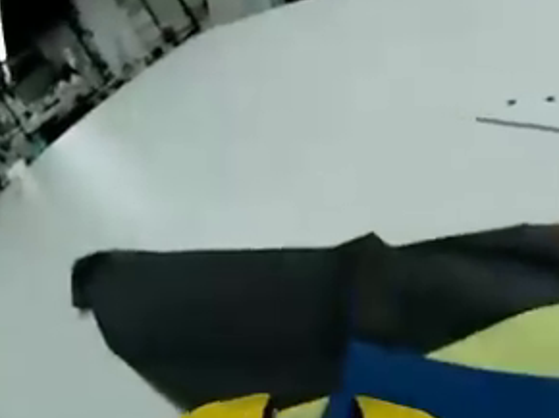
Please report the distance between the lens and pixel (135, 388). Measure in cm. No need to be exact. approx. 25cm
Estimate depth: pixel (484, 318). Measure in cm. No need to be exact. approx. 17cm
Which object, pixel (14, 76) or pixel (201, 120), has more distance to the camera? pixel (14, 76)
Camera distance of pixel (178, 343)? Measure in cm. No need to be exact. approx. 26cm
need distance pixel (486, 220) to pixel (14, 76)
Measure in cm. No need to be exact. approx. 560cm
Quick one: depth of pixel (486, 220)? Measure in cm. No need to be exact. approx. 22cm
